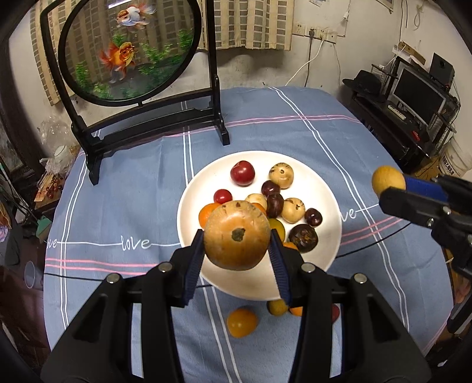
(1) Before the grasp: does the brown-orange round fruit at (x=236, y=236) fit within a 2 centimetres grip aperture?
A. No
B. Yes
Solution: A
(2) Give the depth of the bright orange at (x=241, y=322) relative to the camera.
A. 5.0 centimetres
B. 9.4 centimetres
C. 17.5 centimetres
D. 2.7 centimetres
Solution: C
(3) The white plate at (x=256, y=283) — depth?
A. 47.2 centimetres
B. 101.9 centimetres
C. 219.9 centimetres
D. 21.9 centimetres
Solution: D
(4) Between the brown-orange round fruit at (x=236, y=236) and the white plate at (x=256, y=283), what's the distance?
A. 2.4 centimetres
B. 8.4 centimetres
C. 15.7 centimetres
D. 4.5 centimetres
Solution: C
